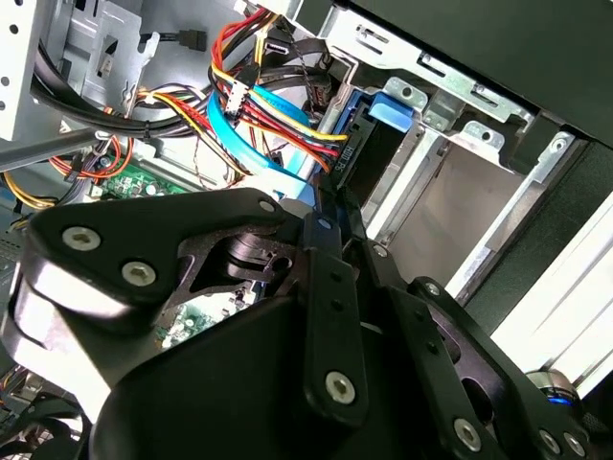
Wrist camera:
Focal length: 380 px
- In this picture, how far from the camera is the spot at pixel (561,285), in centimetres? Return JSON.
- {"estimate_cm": 34.4}
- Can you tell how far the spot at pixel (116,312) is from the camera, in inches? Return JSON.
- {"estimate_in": 2.5}
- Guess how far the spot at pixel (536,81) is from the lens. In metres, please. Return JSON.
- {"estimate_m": 0.127}
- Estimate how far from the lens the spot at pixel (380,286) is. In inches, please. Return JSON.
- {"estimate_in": 4.3}
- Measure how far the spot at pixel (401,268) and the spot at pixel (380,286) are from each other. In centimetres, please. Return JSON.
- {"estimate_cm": 18.6}
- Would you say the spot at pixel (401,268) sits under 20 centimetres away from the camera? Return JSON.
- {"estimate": false}
